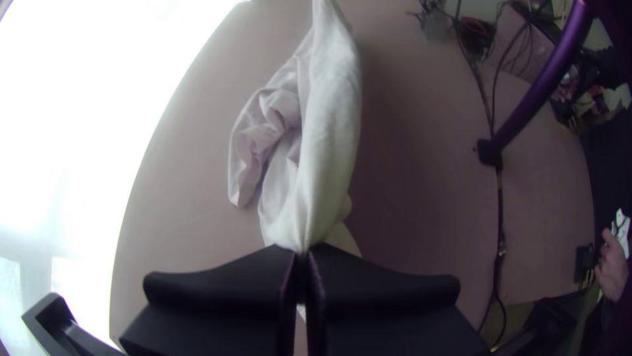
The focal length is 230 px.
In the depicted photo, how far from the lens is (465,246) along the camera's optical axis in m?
0.259

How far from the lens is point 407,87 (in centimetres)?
37.0

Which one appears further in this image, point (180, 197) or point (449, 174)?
point (180, 197)

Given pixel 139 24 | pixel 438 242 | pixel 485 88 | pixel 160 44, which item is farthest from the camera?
pixel 160 44

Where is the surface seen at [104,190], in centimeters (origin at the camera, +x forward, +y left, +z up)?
(46.4, 55.3, -2.4)

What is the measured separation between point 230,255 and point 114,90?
1.846 ft

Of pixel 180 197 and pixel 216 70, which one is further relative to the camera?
pixel 216 70

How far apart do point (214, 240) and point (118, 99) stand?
1.675 feet

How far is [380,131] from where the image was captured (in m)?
0.352

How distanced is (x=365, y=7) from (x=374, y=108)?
399 millimetres

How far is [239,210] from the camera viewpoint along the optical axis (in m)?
0.363

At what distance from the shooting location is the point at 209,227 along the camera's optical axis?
36.5cm

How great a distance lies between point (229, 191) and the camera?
0.377 meters

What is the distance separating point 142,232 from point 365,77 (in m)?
0.565

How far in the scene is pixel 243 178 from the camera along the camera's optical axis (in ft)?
1.245

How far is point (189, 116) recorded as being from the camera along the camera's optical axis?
1.572ft

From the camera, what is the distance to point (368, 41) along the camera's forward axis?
43.4cm

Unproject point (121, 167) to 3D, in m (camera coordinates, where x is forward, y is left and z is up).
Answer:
(0.497, 0.506, 0.041)

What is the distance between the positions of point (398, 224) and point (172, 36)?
84.3 cm

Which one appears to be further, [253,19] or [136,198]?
[253,19]

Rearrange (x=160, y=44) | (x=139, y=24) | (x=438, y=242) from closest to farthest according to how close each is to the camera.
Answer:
(x=438, y=242) < (x=139, y=24) < (x=160, y=44)

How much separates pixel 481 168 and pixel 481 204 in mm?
63

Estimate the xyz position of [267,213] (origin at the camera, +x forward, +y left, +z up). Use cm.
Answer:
(33.7, 4.9, -4.7)
